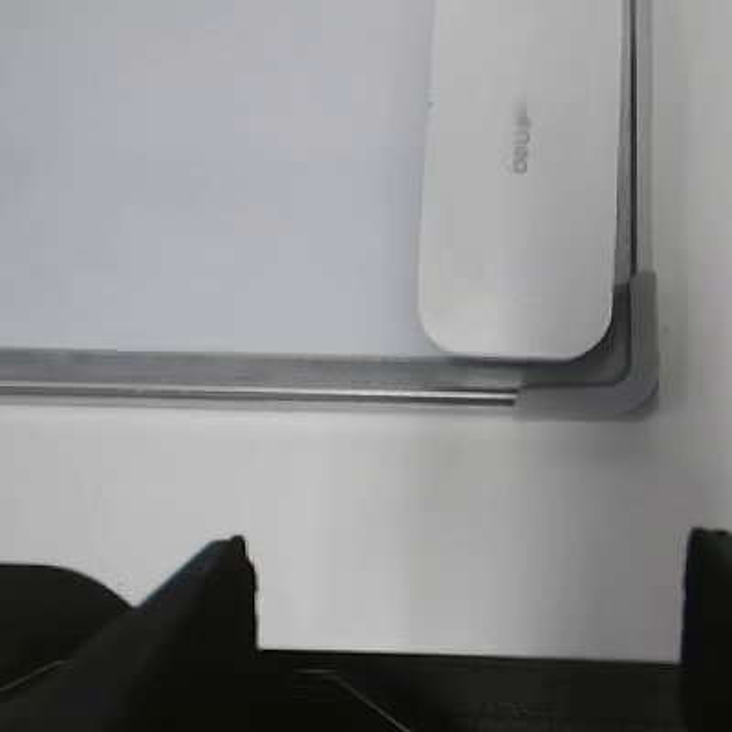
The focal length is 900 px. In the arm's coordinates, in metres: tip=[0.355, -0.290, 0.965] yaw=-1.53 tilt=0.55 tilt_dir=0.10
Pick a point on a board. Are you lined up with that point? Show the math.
Board: at (160, 165)
Where the gripper would land: (473, 549)
Error right in the picture ≈ -0.112 m
Error up in the picture ≈ 0.136 m
Picture right, in the arm's axes = (cos(yaw), sin(yaw)) = (cos(-1.53), sin(-1.53)) = (0.041, -0.999)
Picture up, in the arm's axes = (-sin(yaw), cos(yaw)) = (0.999, 0.041)
Move = error right × picture right + error up × picture up = -0.112 × (0.041, -0.999) + 0.136 × (0.999, 0.041) = (0.131, 0.117) m
Target = tip + move = (0.355, -0.290) + (0.131, 0.117) = (0.486, -0.173) m
Distance to move = √(0.131² + 0.117²) = 0.176 m
Lined up (within 0.02 m)? 0.176 ≥ 0.02, so no
